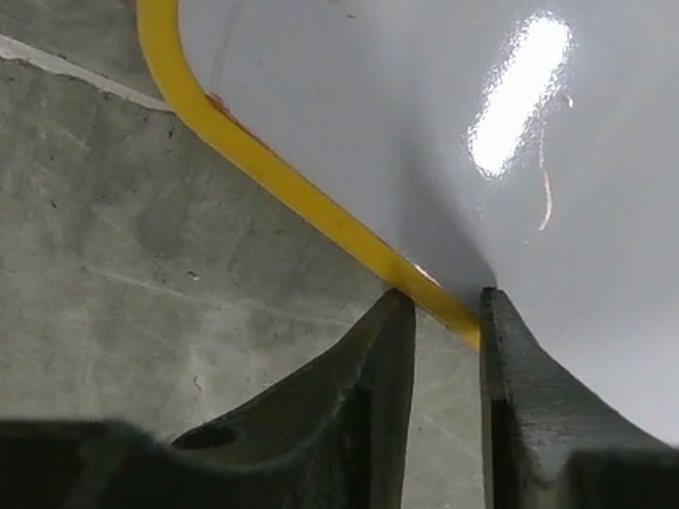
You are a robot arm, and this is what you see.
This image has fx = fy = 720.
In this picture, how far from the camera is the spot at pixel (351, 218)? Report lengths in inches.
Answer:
About 5.4 in.
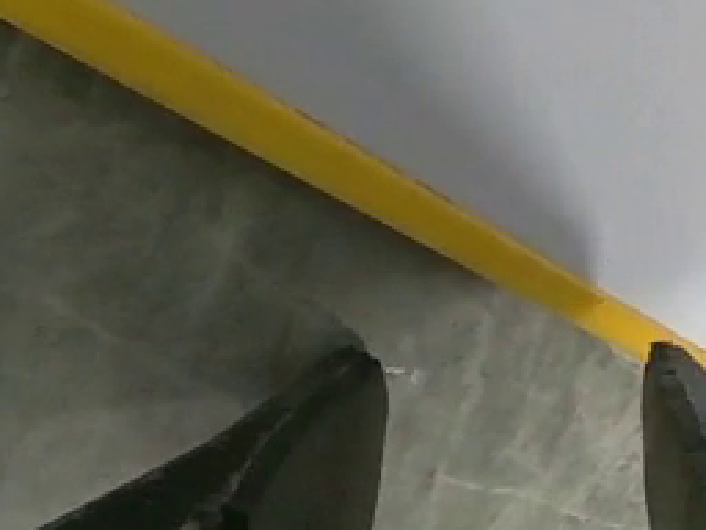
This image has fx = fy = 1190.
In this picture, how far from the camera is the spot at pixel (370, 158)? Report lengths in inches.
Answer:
About 5.1 in.
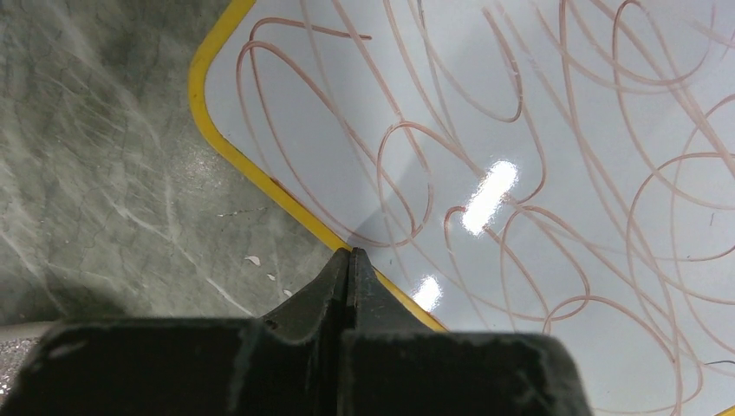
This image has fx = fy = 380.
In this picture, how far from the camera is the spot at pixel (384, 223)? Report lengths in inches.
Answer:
About 5.9 in.
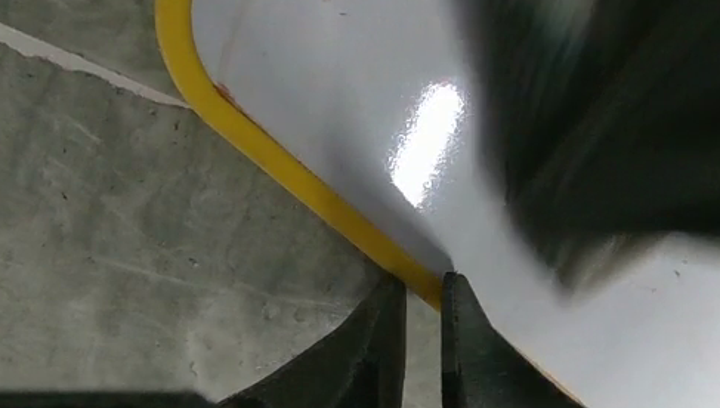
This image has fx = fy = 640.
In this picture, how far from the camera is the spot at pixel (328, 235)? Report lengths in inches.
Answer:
About 5.6 in.
